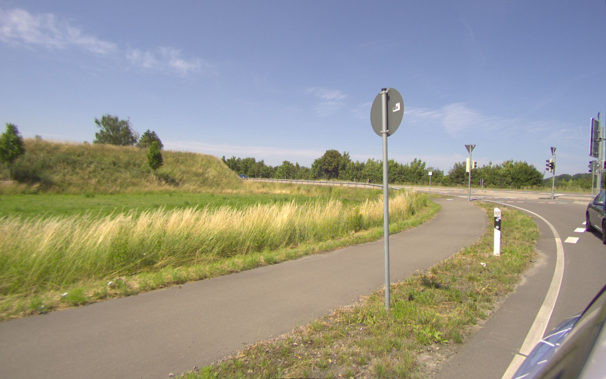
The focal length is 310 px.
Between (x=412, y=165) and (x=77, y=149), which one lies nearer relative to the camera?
(x=77, y=149)

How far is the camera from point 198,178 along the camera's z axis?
170 ft

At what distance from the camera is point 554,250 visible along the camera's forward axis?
741cm

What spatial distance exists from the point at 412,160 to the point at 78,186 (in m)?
62.8

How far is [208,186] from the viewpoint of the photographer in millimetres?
52449

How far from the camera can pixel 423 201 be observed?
72.5 feet

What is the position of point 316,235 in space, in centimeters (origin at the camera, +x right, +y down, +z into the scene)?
(56, 151, 996)

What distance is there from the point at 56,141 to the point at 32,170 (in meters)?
8.05

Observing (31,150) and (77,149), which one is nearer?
(31,150)

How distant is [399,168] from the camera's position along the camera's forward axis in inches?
2778

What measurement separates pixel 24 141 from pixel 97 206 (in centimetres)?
2502

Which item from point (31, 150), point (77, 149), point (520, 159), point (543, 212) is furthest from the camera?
point (520, 159)

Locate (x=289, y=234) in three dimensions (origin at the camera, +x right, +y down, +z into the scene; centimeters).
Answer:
(-29, 140, 938)

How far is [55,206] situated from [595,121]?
137 feet

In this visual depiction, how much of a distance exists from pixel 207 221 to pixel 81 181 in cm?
3714

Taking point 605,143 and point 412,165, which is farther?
point 412,165

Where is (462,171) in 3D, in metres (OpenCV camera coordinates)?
(30.46, -2.68, 58.24)

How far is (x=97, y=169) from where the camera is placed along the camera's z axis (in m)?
39.6

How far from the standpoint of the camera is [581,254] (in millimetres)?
7080

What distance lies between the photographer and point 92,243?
606 centimetres

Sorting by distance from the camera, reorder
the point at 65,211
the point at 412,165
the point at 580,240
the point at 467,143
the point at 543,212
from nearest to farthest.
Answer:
the point at 580,240, the point at 543,212, the point at 65,211, the point at 467,143, the point at 412,165

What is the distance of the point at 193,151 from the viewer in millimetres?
61311

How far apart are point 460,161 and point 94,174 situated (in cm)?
6074
